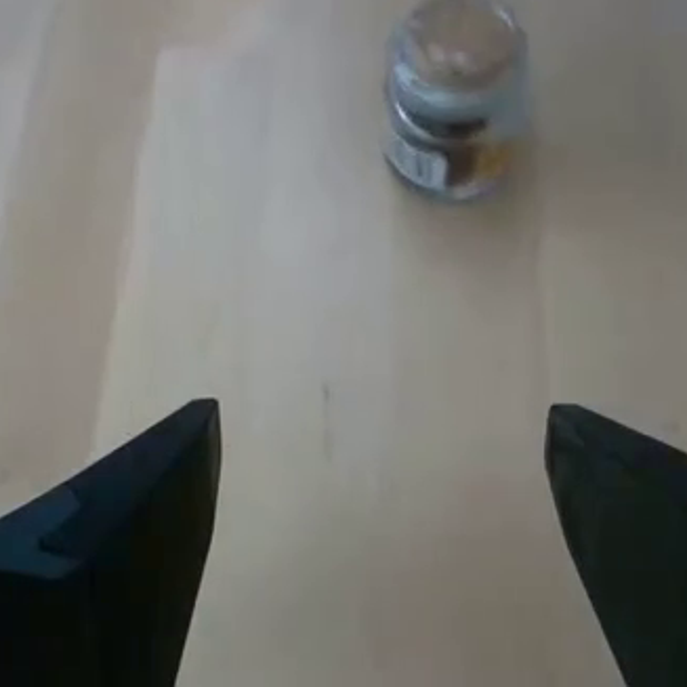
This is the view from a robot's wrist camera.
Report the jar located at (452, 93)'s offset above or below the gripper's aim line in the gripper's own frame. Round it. Shift 2 inches up.
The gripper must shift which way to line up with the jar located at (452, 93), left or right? Should be right.
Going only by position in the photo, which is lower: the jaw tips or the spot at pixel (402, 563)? The spot at pixel (402, 563) is lower in the photo.
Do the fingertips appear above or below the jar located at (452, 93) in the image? In the image, the fingertips are below the jar located at (452, 93).
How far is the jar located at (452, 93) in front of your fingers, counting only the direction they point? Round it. About 4 inches along the axis.
